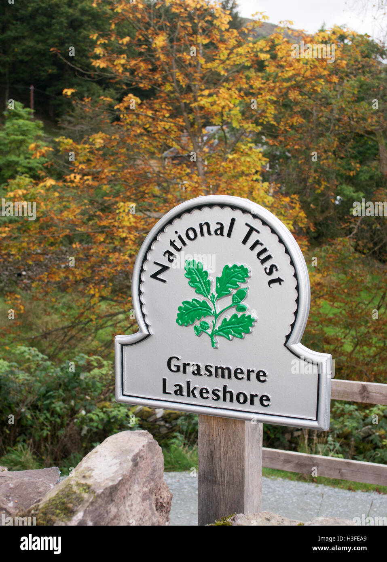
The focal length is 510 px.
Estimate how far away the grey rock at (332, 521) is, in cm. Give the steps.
Edge pixels: (303, 523), (355, 523)
True size ≈ 22.3 cm
Apparent size = 355 − 303 = 52 px
Distance = focal length × true size / apparent size = 510 × 22.3 / 52 = 218.7 cm
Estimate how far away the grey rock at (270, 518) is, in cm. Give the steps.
Edge pixels: (227, 521), (299, 521)
True size ≈ 31.6 cm
Apparent size = 299 − 227 = 72 px
Distance = focal length × true size / apparent size = 510 × 31.6 / 72 = 223.8 cm
